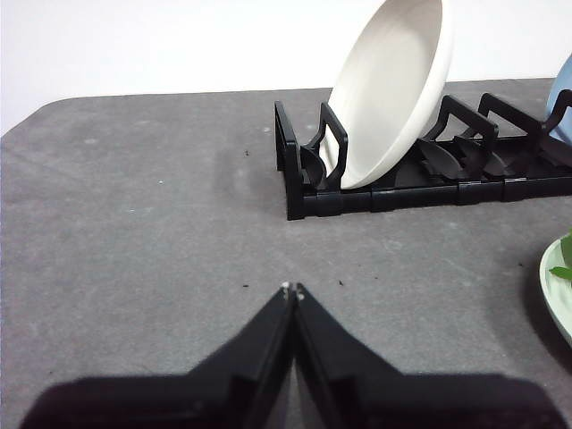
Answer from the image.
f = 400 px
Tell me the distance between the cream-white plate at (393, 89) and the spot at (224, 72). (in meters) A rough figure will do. 0.42 m
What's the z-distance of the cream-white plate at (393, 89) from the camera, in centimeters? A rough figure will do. 40 cm
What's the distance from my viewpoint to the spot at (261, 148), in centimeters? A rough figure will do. 53 cm
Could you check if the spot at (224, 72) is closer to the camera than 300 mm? no
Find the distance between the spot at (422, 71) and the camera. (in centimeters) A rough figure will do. 36 cm
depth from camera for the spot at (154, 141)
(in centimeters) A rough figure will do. 55 cm
